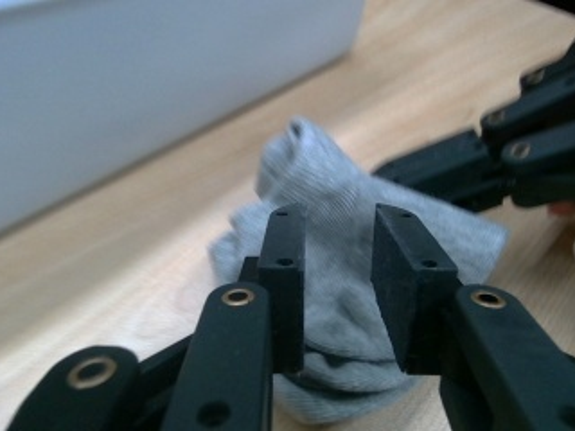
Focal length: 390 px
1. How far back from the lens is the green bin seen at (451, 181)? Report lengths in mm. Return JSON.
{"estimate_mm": null}
